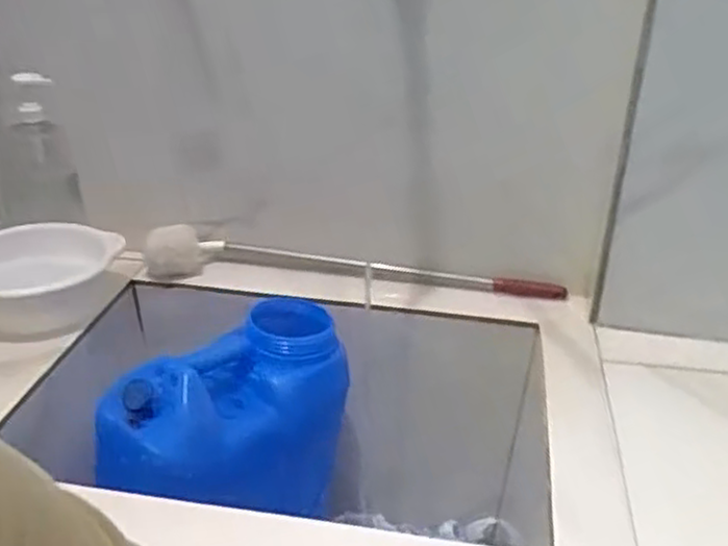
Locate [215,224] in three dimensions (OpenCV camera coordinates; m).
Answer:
(-0.228, -0.074, 1.193)

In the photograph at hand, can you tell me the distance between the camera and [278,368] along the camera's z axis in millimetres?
975

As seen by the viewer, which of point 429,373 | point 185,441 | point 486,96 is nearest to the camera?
point 185,441

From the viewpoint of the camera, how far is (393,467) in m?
1.181

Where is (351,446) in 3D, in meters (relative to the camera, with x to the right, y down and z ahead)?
(-0.019, 0.258, 1.167)

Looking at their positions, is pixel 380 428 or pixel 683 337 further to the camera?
pixel 380 428

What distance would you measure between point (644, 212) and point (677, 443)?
285 mm

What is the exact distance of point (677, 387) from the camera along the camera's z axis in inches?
36.28

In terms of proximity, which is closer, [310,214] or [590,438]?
[590,438]

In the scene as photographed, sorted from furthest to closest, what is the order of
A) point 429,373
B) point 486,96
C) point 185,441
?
point 429,373 > point 486,96 > point 185,441

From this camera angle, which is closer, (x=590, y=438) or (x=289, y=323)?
(x=590, y=438)

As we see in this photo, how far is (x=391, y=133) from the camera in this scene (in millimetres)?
1096

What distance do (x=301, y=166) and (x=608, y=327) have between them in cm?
48.8

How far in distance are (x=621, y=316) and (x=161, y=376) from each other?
0.596m

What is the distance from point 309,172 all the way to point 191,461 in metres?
0.472

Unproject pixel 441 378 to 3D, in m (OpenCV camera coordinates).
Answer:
(0.109, 0.150, 1.120)

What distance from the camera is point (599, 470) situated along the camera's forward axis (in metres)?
0.887

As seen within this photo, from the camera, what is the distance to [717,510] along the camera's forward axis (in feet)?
2.794

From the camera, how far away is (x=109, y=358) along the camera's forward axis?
1091 millimetres

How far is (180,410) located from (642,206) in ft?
2.005

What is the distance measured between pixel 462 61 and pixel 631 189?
0.863ft

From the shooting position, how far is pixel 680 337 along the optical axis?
1038 mm

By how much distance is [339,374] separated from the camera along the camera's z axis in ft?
3.334
